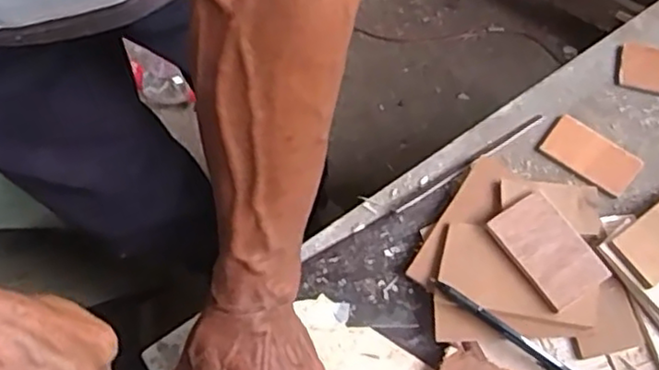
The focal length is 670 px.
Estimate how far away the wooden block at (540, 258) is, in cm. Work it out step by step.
Edge pixels: (510, 205), (586, 296)
Actual span ~ 8.4 cm
Apparent span = sqrt((586 - 510)**2 + (296 - 205)**2) = 119 px
Depth = focal length * actual span / apparent span = 670 * 8.4 / 119 = 47.3 cm
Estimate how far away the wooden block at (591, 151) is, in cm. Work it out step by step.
Edge pixels: (550, 130), (632, 181)
Actual span ~ 7.7 cm
Apparent span = sqrt((632 - 550)**2 + (181 - 130)**2) = 97 px
Depth = focal length * actual span / apparent span = 670 * 7.7 / 97 = 53.2 cm
